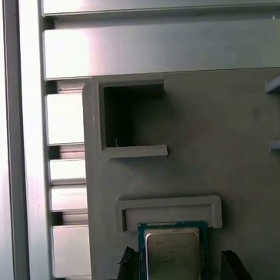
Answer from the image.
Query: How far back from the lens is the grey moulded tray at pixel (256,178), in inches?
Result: Depth: 6.8 in.
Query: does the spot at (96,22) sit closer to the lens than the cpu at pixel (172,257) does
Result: no
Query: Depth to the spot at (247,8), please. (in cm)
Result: It's 18.4 cm away.
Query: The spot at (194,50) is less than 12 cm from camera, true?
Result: no
